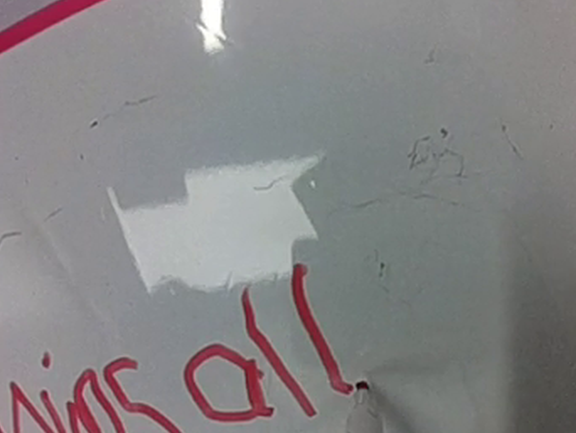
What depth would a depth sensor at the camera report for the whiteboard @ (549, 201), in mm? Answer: 128
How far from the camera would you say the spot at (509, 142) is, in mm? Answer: 128
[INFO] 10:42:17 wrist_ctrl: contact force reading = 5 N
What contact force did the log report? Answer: 5 N
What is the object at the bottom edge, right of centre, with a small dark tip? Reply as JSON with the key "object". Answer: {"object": "marker"}
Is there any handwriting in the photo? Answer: Yes, there is.
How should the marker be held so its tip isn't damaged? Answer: By its barrel, pressing only lightly.
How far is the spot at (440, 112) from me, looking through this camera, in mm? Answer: 130
